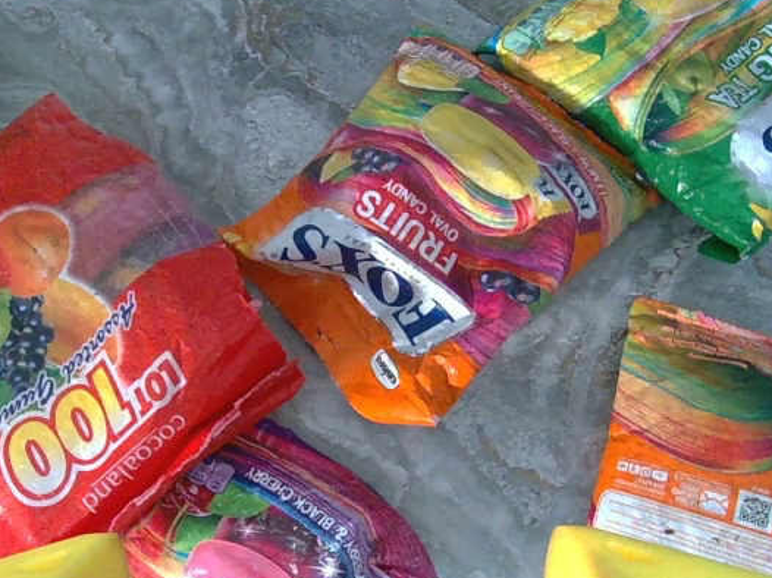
From the camera's view, which way would the orange packet at (446, 210) have to be slid to move it toward the gripper, right or left? Answer: Left.
If a robot correctly reported which side of the red packet at (50, 357) the orange packet at (446, 210) is on, what did it report, right or left? Answer: Right.
After mirroring the image top-to-bottom, on which side of the gripper, right or left, would the red packet at (50, 357) sit? Answer: Left.
